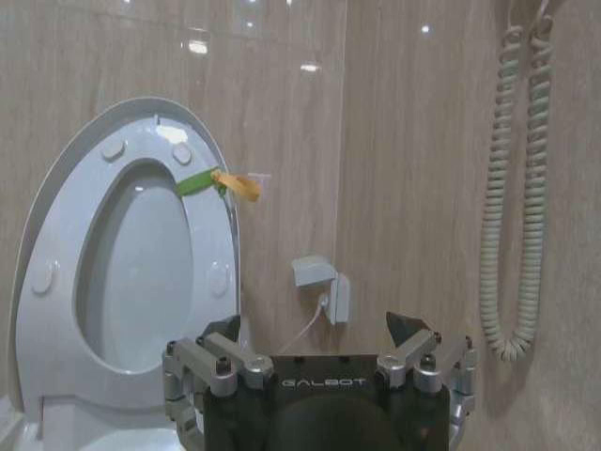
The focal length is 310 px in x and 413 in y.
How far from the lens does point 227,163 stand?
906 millimetres

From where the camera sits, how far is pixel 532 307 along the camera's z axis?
292 millimetres

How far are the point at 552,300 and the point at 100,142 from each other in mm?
755

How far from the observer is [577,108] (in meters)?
0.280

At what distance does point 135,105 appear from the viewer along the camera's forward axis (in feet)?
2.093

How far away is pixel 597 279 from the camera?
26.0 cm

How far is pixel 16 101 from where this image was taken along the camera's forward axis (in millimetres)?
784

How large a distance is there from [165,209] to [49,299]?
225mm

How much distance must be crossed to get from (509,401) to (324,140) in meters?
0.741

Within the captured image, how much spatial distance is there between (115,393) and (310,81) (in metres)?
0.787

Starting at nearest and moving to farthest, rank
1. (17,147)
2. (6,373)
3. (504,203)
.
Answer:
(504,203) → (6,373) → (17,147)

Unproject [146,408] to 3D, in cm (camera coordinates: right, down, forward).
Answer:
(-28.3, 24.3, 53.9)

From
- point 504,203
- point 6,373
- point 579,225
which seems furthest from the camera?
point 6,373

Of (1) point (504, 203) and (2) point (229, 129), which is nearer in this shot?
(1) point (504, 203)

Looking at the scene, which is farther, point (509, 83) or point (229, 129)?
point (229, 129)

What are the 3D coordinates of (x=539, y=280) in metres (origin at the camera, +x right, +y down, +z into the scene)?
(0.242, 0.040, 0.304)

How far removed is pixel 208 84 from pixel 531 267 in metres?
0.852

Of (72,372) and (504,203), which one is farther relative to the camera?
(72,372)

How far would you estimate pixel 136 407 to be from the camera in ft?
1.755

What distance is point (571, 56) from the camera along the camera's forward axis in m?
0.286

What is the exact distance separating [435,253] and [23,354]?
69.3 cm

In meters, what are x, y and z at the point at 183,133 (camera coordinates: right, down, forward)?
(-0.253, -0.150, 0.639)

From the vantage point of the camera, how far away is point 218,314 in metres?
0.556
